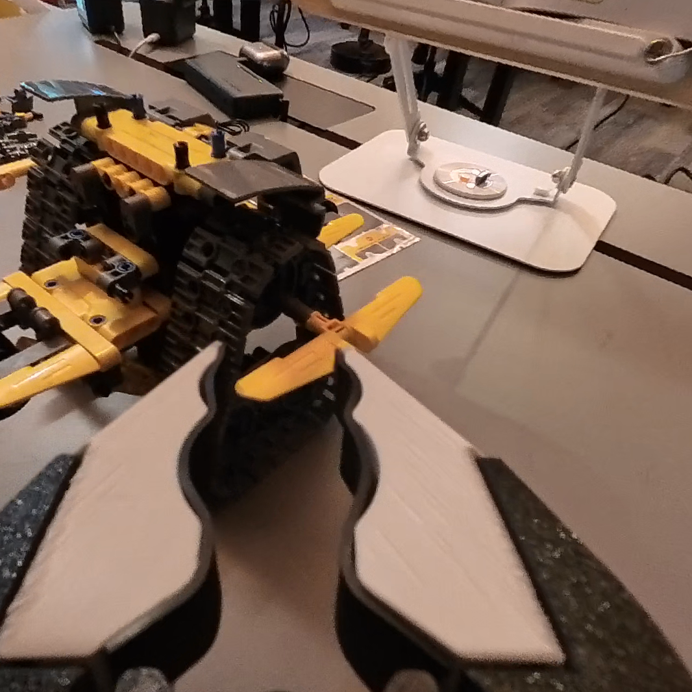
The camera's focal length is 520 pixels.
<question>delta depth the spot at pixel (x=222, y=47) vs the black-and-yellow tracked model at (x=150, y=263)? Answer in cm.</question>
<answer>54.1</answer>
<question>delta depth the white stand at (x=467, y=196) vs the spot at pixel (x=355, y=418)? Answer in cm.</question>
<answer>35.7</answer>
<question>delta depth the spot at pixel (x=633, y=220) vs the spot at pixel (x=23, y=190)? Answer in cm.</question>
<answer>9.8</answer>
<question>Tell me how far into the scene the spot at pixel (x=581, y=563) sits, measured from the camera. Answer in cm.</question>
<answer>7.6</answer>
